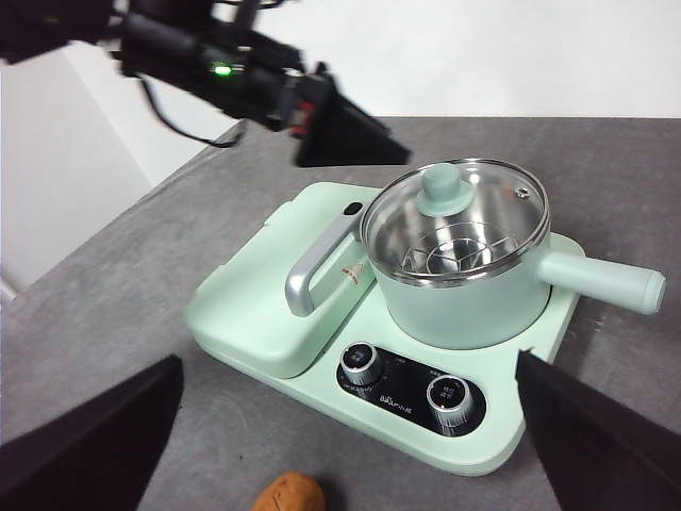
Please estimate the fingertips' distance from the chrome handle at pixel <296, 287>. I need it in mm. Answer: roughly 317 mm
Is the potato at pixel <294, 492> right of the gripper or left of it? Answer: That's left.
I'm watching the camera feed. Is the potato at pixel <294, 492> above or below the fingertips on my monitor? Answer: In the picture, the potato at pixel <294, 492> is below the fingertips.
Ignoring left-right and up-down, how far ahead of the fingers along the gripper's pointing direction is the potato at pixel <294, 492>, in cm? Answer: About 18 cm along the axis.
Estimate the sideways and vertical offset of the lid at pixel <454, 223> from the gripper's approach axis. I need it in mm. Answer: The alignment correction needed for the lid at pixel <454, 223> in the gripper frame is 89 mm right and 50 mm down.
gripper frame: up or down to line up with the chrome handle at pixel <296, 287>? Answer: Move the gripper down.
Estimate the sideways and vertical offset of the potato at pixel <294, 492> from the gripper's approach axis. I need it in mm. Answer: It's 43 mm left and 235 mm down in the gripper's frame.
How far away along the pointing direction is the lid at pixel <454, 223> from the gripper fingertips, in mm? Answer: It's 284 mm.
